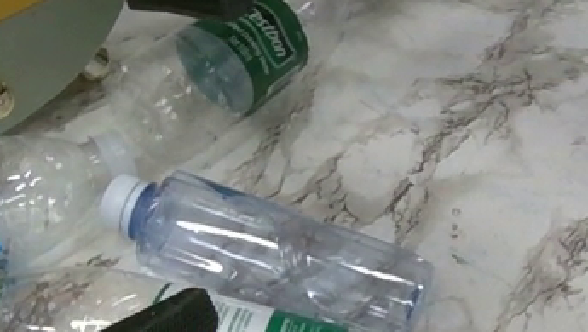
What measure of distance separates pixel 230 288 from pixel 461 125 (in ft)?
0.692

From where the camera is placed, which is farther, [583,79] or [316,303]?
[583,79]

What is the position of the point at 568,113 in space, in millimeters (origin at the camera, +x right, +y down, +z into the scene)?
(208, -42, 540)

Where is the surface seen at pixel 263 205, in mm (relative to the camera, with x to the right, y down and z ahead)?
(-15, 22, 425)

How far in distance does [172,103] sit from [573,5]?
35.2cm

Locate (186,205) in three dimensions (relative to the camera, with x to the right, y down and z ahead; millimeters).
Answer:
(-54, 21, 414)

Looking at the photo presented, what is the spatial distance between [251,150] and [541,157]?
7.98 inches

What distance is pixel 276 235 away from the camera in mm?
410

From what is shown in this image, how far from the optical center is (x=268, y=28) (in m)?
0.483

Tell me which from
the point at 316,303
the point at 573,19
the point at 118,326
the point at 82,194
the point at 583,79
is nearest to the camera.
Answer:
the point at 118,326

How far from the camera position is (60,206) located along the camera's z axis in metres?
0.446

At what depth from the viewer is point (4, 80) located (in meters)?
0.445

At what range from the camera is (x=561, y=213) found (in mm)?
484

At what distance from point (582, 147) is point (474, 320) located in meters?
0.174

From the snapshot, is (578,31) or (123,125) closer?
(123,125)

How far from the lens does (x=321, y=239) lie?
410 millimetres

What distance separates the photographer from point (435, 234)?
468mm

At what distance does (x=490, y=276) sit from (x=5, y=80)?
0.297 m

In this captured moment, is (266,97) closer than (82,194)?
No

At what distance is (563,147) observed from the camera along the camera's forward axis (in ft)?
1.703

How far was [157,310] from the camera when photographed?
0.433 feet

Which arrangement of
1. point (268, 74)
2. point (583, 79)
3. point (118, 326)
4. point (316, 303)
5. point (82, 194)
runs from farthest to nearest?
point (583, 79) → point (268, 74) → point (82, 194) → point (316, 303) → point (118, 326)

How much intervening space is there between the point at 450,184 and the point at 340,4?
183mm
